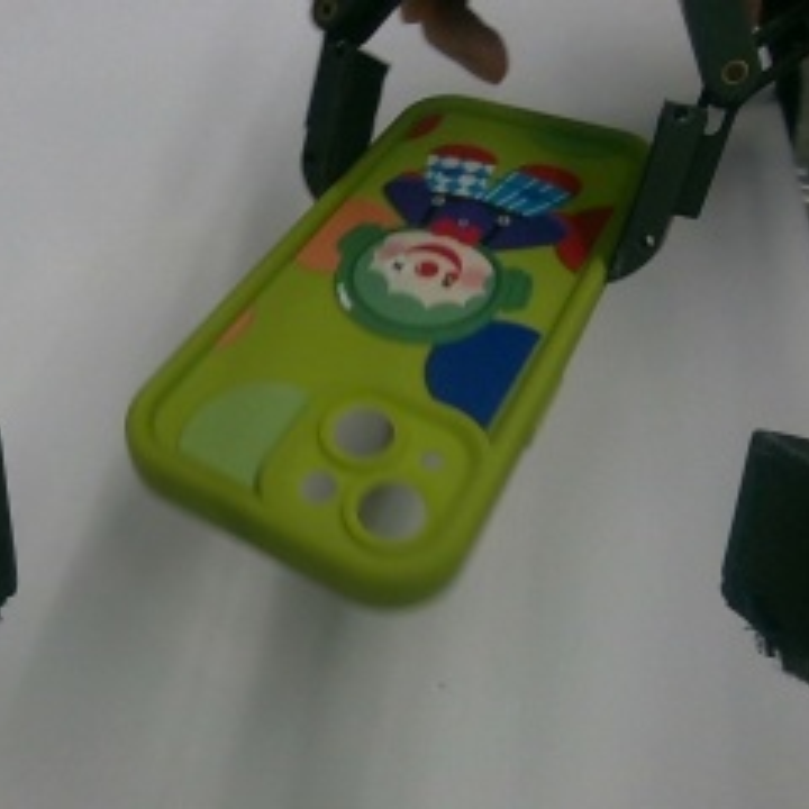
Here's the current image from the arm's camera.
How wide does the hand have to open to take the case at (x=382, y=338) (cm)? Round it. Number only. 8
